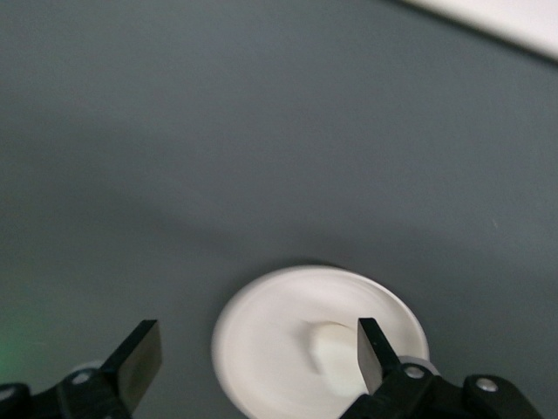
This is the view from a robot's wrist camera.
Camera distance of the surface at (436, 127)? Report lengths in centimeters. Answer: 27.7 cm
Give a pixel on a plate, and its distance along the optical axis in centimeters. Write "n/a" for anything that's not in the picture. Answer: (266, 350), 34.4 cm
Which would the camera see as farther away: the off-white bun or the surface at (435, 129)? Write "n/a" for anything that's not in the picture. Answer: the off-white bun
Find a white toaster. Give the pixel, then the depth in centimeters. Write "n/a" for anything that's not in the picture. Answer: n/a
